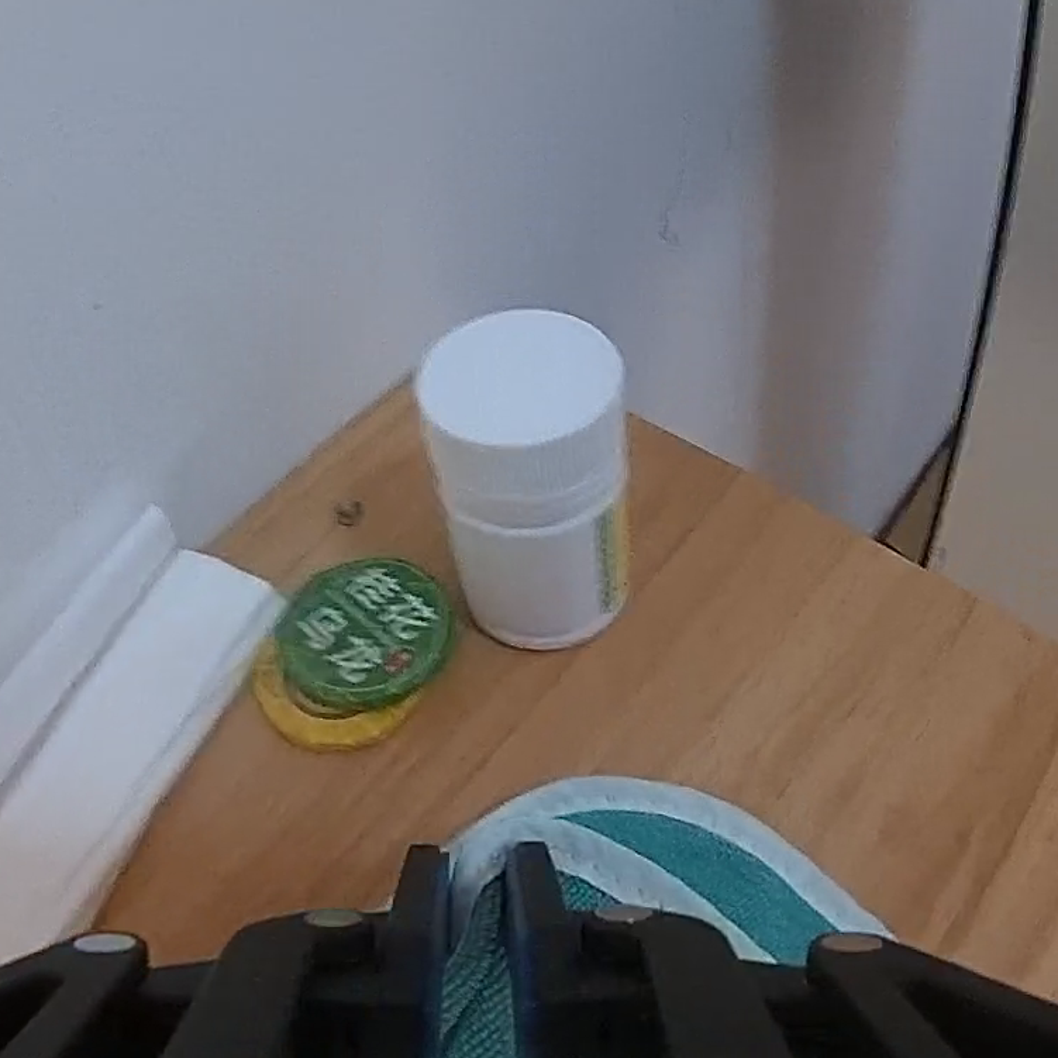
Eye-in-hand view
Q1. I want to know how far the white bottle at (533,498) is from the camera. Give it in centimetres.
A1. 20.7 cm.

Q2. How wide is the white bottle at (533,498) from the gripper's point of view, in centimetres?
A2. 3.9 cm.

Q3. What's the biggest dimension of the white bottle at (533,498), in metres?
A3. 0.075 m.

